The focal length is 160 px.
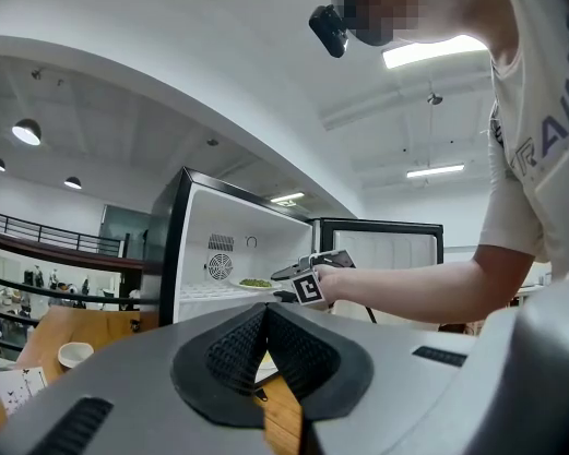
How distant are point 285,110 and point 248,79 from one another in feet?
2.156

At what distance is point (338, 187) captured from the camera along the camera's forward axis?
10.653 ft

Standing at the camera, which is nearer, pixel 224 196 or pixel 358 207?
pixel 224 196

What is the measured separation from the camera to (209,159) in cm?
300.2

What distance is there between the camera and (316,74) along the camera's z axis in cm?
181.7

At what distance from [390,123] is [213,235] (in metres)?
3.505

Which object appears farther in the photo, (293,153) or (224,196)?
(293,153)

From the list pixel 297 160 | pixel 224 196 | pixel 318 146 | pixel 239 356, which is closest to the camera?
pixel 239 356

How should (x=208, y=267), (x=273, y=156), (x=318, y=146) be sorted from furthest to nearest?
(x=318, y=146) > (x=273, y=156) > (x=208, y=267)

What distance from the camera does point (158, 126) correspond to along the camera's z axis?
6.199ft

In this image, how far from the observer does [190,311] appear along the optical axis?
0.387 m

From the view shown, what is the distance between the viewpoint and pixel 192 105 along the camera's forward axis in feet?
3.222

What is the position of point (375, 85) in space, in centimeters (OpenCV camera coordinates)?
(140.1, -208.2, 184.1)

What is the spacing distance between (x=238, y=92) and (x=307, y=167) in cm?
137.7

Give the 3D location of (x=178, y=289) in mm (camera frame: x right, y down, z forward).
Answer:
(-156, 95, 209)

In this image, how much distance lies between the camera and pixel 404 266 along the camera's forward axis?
434mm

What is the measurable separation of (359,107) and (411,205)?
10.258 feet

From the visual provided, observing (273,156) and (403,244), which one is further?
(273,156)

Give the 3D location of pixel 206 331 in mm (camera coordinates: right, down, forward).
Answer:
(-37, 51, 68)

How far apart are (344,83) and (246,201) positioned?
2.788 metres

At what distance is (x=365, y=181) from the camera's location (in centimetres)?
444.0

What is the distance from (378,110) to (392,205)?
2928mm

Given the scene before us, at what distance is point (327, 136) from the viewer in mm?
2844
